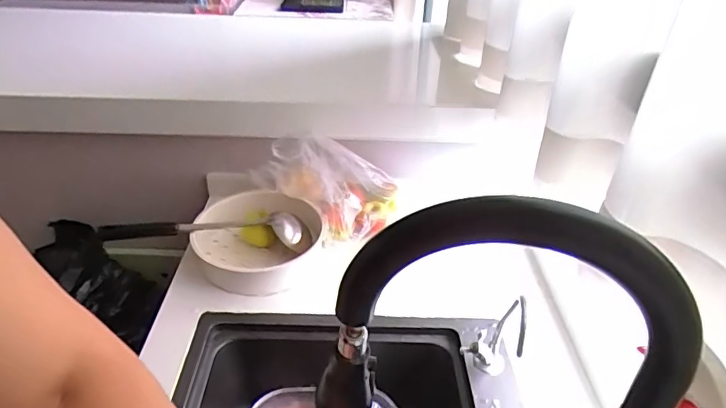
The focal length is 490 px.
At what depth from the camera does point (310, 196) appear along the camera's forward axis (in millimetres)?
859

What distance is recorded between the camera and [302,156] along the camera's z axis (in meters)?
0.808

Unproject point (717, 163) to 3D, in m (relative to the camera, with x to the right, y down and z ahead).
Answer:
(0.279, -0.032, 0.388)

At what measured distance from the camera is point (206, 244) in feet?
2.889

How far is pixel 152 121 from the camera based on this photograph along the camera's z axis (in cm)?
87.8

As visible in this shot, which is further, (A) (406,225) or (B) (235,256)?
(B) (235,256)

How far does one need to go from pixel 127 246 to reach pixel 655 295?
1051 mm

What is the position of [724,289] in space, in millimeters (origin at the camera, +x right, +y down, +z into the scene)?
(300, 71, 410)

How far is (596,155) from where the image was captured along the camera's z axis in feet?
1.940

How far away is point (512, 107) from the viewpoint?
780 mm

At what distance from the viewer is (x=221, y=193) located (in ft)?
3.286

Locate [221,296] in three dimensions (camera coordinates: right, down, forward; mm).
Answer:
(-235, 154, 816)

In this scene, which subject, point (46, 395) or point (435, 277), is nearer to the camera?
point (46, 395)

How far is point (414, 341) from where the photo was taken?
758mm

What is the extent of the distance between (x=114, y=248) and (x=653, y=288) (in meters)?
1.079

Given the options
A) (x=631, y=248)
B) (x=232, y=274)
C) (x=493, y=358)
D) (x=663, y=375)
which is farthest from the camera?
(x=232, y=274)

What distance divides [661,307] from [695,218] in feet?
0.633

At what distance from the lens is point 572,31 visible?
534 millimetres

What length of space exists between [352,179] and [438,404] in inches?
15.91

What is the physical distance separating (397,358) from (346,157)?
350mm

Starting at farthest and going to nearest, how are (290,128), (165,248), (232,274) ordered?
1. (165,248)
2. (290,128)
3. (232,274)

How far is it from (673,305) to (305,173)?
626 mm
